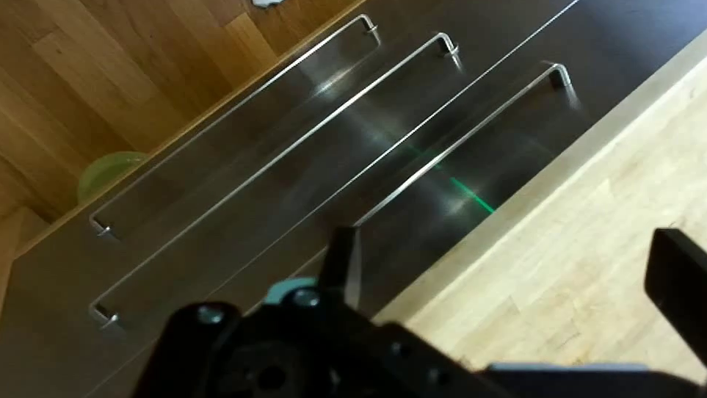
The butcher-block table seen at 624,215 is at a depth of 15.0 inches.
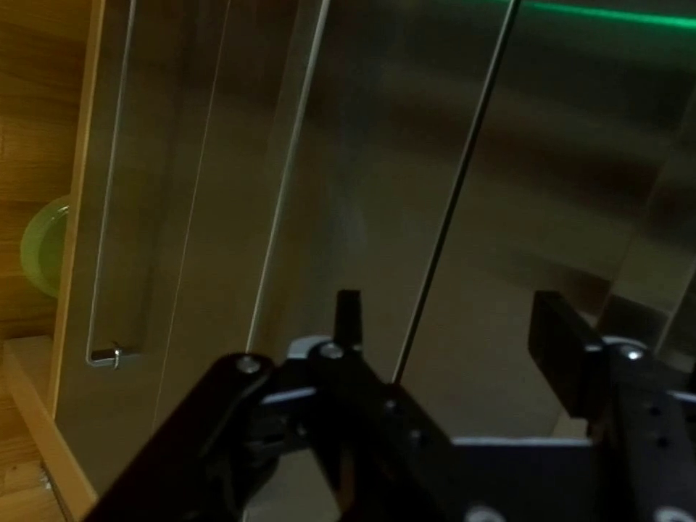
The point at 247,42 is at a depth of 13.8 inches.
